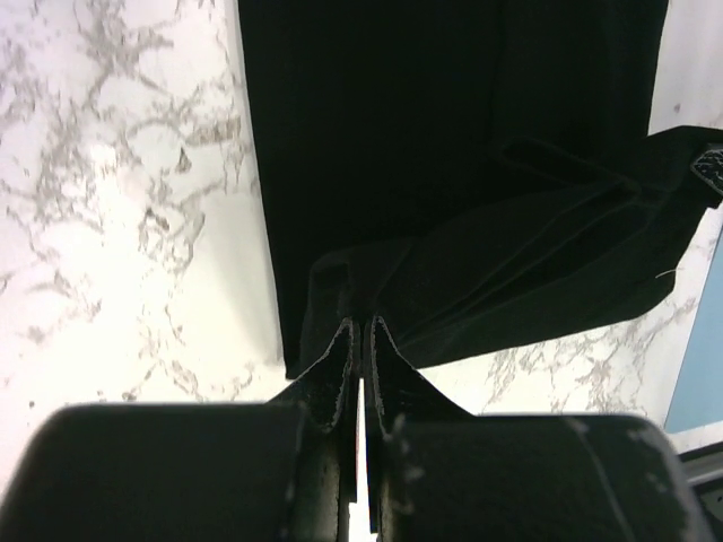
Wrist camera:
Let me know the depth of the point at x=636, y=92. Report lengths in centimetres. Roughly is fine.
approx. 27cm
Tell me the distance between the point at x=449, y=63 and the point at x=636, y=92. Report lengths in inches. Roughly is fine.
approx. 5in
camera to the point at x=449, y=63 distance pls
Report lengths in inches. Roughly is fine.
approx. 9in
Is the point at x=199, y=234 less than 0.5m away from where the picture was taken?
yes
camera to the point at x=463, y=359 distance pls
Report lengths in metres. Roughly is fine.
approx. 0.30m
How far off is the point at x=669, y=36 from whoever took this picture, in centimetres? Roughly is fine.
approx. 27cm
